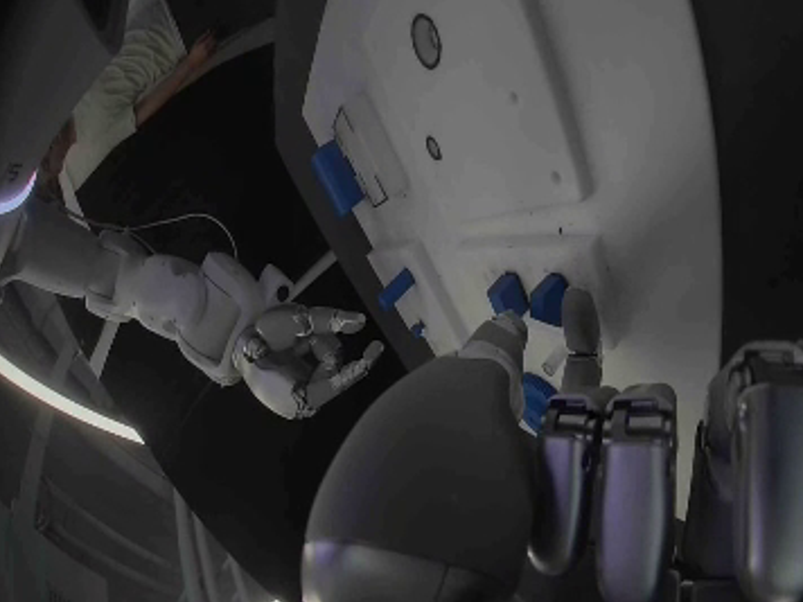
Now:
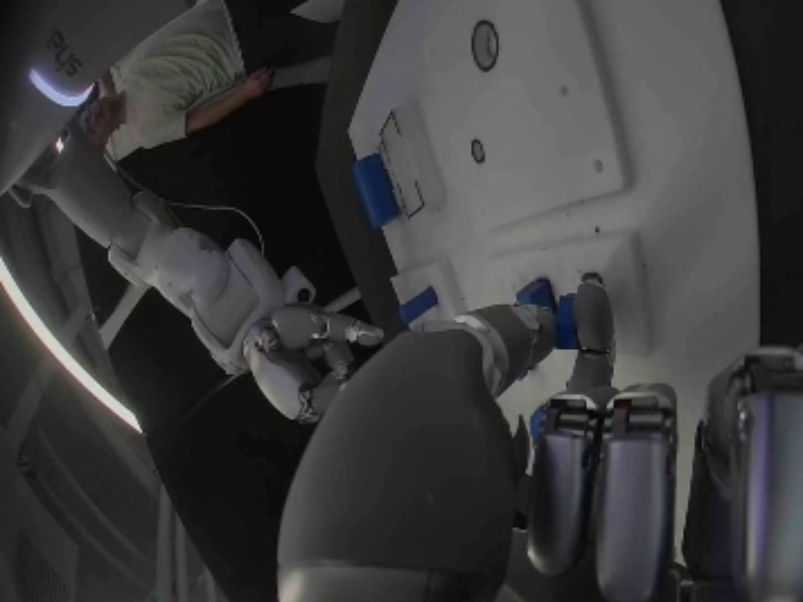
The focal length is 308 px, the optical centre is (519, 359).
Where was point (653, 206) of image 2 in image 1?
[614, 213]
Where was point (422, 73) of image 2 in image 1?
[368, 61]
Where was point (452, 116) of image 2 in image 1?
[403, 111]
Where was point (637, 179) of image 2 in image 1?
[596, 185]
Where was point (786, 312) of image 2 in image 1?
[748, 321]
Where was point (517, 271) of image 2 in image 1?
[487, 263]
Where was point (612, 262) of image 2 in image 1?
[576, 262]
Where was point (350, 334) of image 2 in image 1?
[333, 326]
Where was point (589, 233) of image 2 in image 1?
[553, 233]
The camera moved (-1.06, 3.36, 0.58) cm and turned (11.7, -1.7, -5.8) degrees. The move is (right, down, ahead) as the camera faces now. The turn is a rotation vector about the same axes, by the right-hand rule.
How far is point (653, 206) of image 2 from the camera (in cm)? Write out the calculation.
In image 1: (614, 213)
Lens distortion: too large to triangulate
Depth: about 11.9 cm
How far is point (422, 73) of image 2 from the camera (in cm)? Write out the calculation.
In image 1: (368, 61)
Lens distortion: too large to triangulate
Depth: about 18.1 cm
